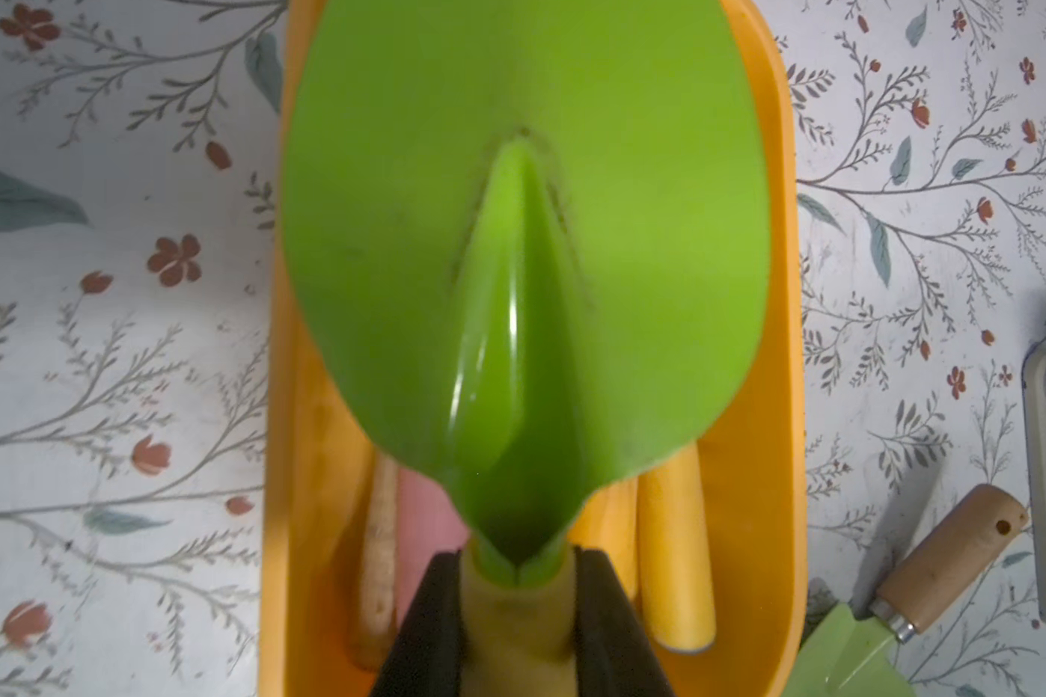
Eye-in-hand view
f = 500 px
How long is the wooden handle seen at <974, 533> in actual size? I need it in m. Answer in a sentence. My estimate is 0.078 meters.
I'd like the distance from the camera to the wooden handle seen at <974, 533>. I need it in m. Tell me briefly. Depth: 0.245 meters.
